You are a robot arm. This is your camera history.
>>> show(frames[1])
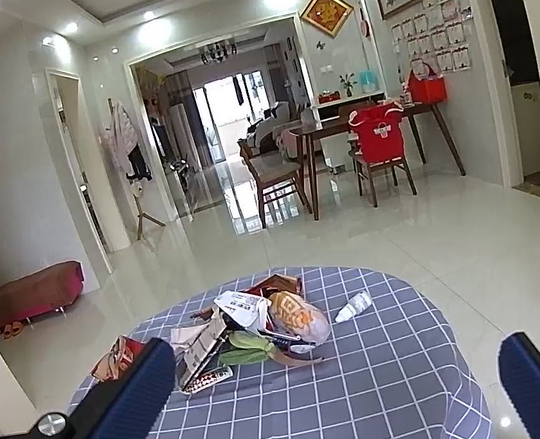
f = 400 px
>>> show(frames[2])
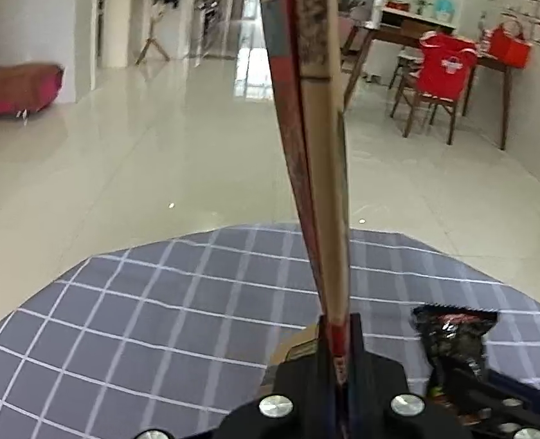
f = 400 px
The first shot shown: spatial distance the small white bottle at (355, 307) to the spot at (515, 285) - 1.43 m
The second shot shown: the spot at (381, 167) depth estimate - 2.22 m
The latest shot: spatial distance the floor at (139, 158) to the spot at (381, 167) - 1.36 m
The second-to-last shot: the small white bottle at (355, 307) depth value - 0.54 m
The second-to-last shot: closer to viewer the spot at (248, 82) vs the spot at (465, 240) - the spot at (465, 240)
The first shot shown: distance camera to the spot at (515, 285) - 1.54 m
